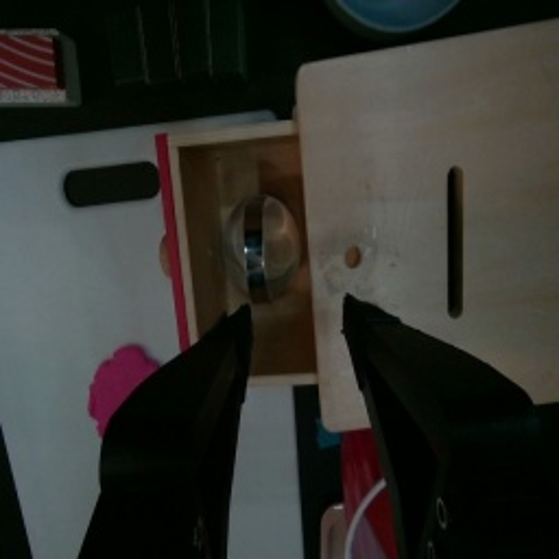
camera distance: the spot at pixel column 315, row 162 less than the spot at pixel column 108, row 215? Yes.
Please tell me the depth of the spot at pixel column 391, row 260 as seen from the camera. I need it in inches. 7.2 in.
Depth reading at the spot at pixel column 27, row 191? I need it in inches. 11.6 in.
